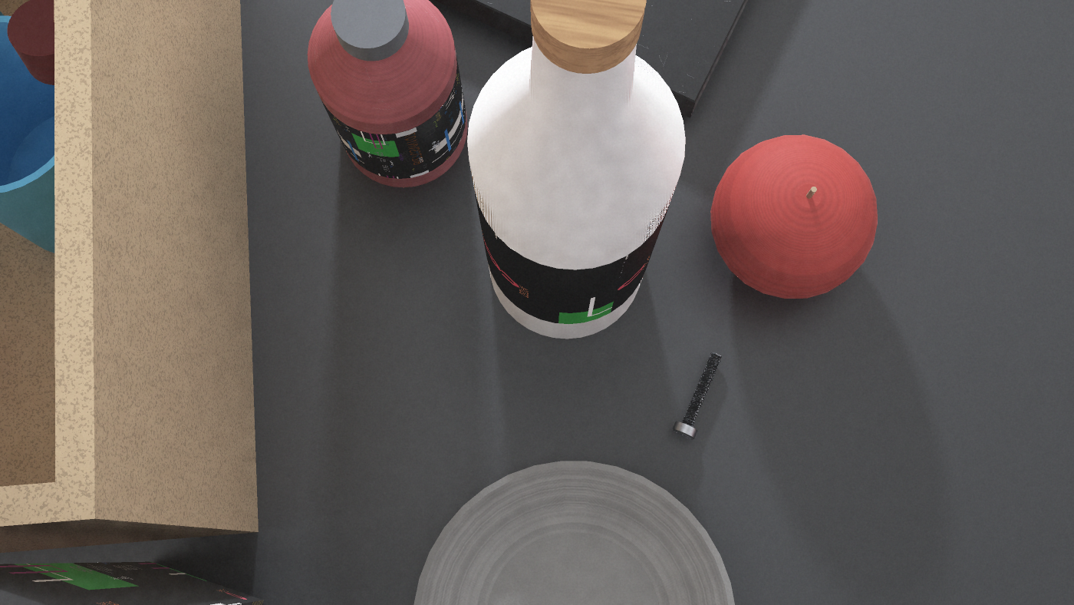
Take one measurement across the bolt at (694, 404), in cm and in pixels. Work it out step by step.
True span ≈ 4.4 cm
Opposite edges: (682, 436), (715, 353)
Span in pixels = √((715 - 682)² + (436 - 353)²) = 89 px
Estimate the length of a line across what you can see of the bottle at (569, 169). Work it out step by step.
True span ≈ 7.2 cm
Opposite edges: (471, 169), (680, 169)
Span in pixels = 680 - 471 = 209 px
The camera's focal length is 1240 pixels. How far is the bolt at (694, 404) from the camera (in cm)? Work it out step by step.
Depth = focal length · true span / span in pixels = 1240 · 4.4 / 89 = 61.3 cm
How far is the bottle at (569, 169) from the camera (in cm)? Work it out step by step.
Depth = focal length · true span / span in pixels = 1240 · 7.2 / 209 = 42.7 cm
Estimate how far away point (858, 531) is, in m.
0.59
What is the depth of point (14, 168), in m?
0.62
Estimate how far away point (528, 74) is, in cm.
38.5
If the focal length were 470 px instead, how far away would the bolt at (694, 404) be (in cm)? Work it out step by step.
Depth = focal length · true span / span in pixels = 470 · 4.4 / 89 = 23.2 cm
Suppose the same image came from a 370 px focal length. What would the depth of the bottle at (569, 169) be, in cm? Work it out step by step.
Depth = focal length · true span / span in pixels = 370 · 7.2 / 209 = 12.7 cm
